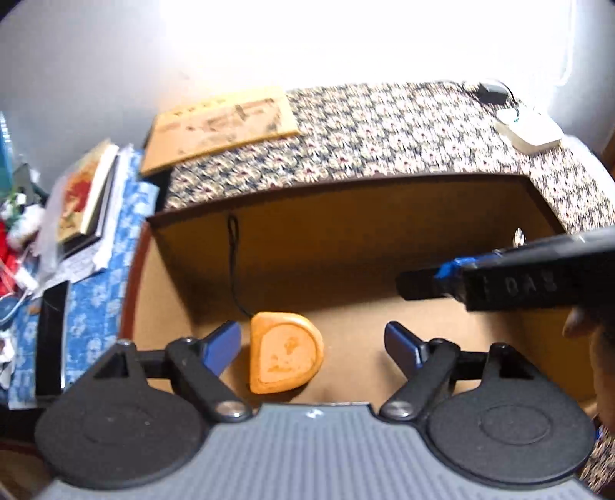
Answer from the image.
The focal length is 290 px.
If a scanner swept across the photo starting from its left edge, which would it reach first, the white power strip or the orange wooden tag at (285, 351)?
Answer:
The orange wooden tag
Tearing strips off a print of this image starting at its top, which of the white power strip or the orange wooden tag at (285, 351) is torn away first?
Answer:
The white power strip
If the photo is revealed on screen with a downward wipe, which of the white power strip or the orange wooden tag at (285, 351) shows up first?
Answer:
The white power strip
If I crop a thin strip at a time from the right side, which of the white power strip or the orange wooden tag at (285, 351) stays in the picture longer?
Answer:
The orange wooden tag
